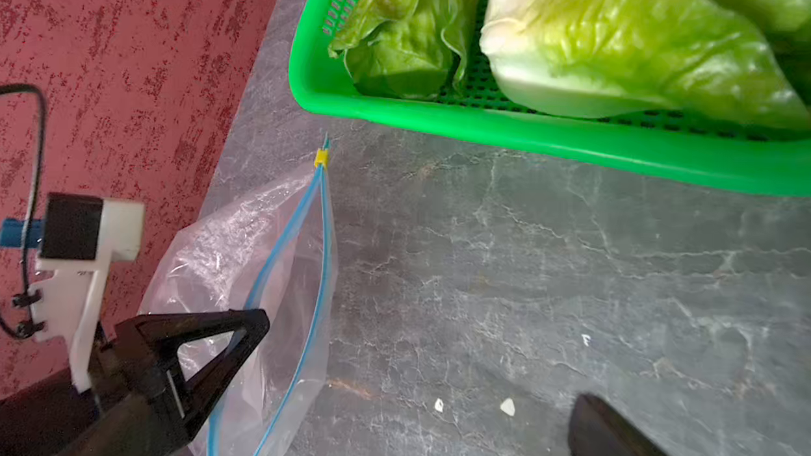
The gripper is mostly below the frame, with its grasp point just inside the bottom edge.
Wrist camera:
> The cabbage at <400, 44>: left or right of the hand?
I'm going with right.
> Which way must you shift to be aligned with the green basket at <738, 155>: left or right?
That's right.
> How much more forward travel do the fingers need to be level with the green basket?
About 6.6 centimetres along the axis.
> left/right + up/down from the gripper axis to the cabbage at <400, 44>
Move 3.0 centimetres to the right and 3.3 centimetres up.
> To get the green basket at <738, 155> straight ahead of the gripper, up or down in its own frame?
Go up.
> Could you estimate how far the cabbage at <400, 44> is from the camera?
Estimated at 28.8 centimetres.
